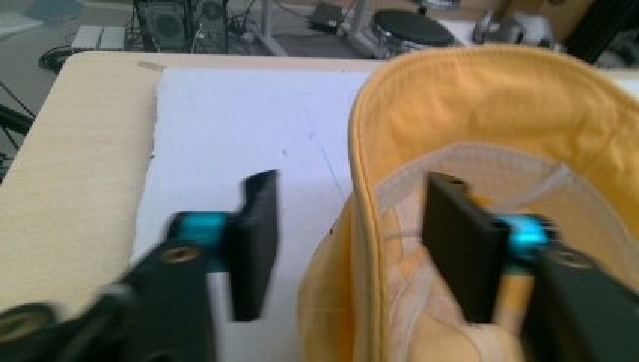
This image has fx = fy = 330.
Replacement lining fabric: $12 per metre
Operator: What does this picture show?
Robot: A dark gripper is held over a table with a white sheet on it, next to a yellow fabric item that looks like a hat.
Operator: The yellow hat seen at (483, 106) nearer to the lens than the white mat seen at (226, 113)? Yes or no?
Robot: yes
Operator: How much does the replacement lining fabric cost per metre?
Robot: $12
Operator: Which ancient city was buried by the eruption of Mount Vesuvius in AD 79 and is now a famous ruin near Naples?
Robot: It was Pompeii.
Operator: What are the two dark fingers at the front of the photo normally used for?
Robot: Gripping and picking things up
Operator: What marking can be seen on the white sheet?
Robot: It has a thin blue line on it.
